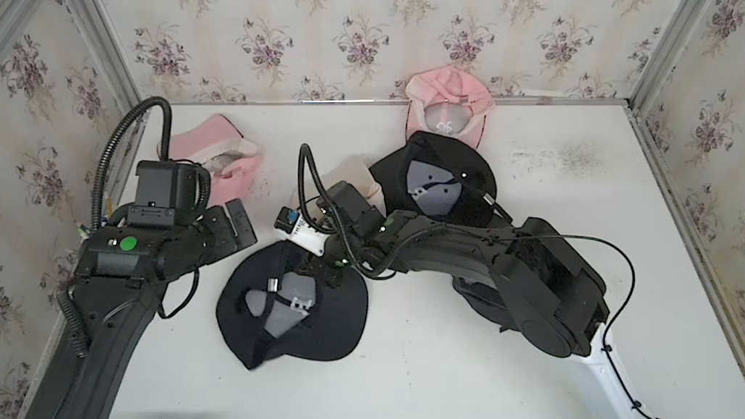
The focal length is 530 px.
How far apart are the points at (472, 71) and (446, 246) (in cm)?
69.0
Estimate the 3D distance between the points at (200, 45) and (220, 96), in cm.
14.3
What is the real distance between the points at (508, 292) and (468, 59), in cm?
76.5
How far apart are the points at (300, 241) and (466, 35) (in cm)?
61.0
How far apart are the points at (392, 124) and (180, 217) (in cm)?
69.3
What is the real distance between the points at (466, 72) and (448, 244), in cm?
67.6
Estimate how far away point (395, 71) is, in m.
1.226
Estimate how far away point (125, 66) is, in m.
1.176
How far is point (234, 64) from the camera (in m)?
1.199
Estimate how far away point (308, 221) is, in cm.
83.7
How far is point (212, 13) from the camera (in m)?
1.105
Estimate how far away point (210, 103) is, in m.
1.271
